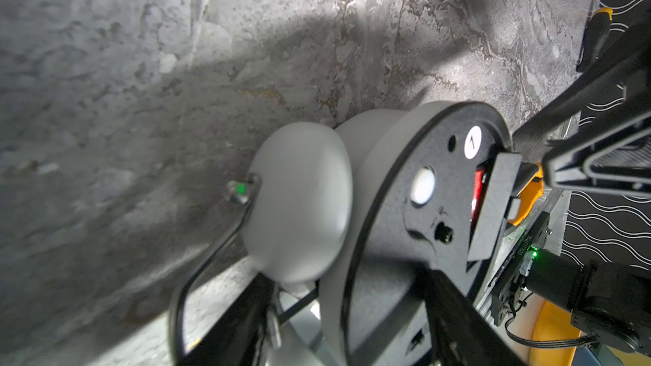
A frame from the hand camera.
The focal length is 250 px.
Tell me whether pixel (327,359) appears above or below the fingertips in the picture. Below
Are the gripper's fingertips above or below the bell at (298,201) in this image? Below
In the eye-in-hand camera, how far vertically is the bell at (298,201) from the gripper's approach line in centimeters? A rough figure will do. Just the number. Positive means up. 5
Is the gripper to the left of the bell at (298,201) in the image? No
